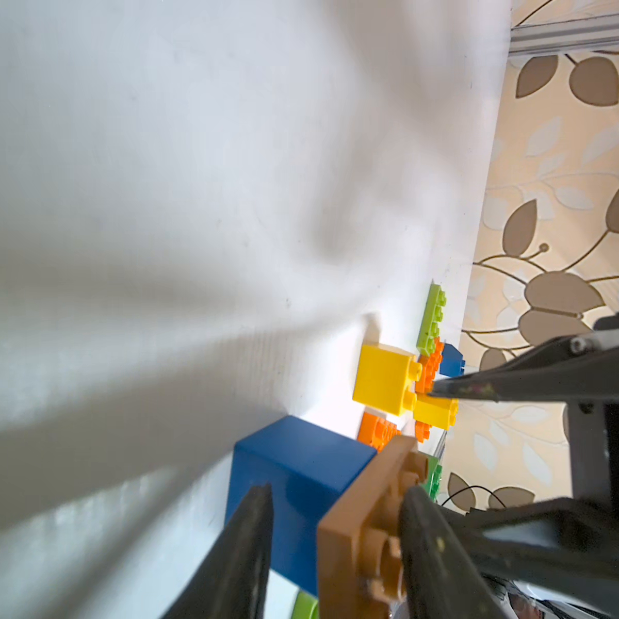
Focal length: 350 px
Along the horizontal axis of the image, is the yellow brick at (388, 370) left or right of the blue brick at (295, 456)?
right
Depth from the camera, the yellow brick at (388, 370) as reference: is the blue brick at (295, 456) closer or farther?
closer
